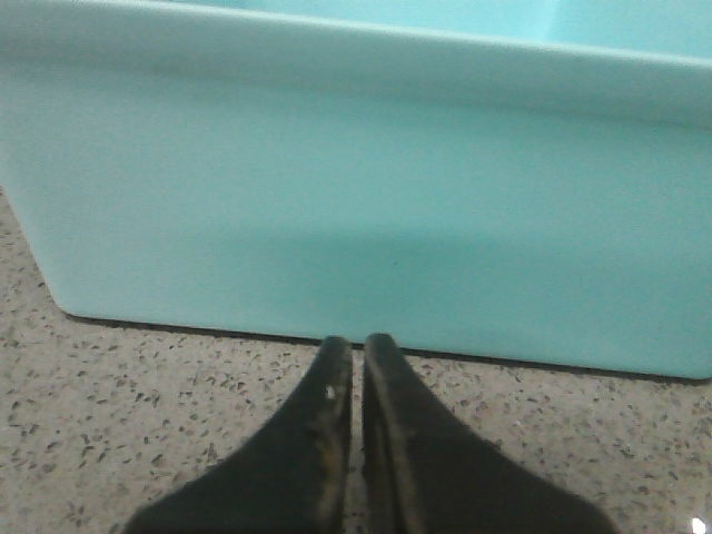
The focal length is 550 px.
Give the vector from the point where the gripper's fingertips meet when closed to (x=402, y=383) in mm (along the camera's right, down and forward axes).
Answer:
(8, -10, -27)

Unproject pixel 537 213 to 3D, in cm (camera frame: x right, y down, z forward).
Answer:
(4.5, -0.8, 13.8)

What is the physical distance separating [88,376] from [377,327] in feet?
0.281

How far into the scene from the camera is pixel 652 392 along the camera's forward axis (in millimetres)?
177

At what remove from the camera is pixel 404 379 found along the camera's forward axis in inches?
3.56

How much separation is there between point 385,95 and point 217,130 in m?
0.040

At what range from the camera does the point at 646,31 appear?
0.262 meters

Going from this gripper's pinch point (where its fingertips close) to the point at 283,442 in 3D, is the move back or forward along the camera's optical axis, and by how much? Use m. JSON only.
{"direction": "back", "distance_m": 0.045}

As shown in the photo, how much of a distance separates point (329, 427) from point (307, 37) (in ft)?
0.256

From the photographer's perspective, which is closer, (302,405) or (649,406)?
(302,405)

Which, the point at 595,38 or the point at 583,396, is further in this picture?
the point at 595,38

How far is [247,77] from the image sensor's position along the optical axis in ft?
0.393

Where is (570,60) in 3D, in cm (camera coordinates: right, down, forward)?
(4.4, -3.8, 11.4)

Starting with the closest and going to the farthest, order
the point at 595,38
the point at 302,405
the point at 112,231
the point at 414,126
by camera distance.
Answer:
the point at 302,405, the point at 414,126, the point at 112,231, the point at 595,38

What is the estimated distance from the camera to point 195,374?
0.542 ft

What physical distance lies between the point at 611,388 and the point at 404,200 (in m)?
0.097

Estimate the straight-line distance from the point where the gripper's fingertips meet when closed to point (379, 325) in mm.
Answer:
51

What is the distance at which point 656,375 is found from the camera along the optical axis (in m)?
0.178

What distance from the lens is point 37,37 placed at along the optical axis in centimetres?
11.7

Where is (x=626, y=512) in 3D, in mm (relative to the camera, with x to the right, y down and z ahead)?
(70, 69, 144)

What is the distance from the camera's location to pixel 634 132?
0.406 ft

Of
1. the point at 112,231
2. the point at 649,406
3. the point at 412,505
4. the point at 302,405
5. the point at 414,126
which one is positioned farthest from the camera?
the point at 649,406

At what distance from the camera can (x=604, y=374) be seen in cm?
18.0

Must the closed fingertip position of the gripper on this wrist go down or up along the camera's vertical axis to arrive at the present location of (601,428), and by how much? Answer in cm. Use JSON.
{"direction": "down", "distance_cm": 2.2}

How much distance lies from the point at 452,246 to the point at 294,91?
57mm
